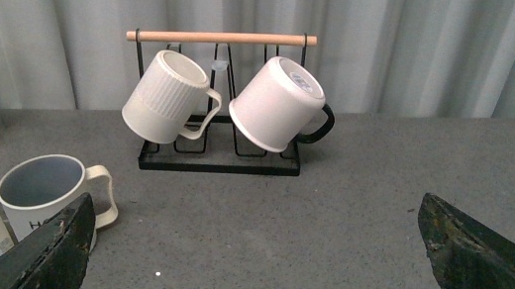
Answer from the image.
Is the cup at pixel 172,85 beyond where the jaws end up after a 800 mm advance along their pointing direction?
no
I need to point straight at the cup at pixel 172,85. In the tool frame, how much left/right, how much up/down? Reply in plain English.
Go 61 mm left and 135 mm down.
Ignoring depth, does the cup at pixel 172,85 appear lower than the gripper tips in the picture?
No.
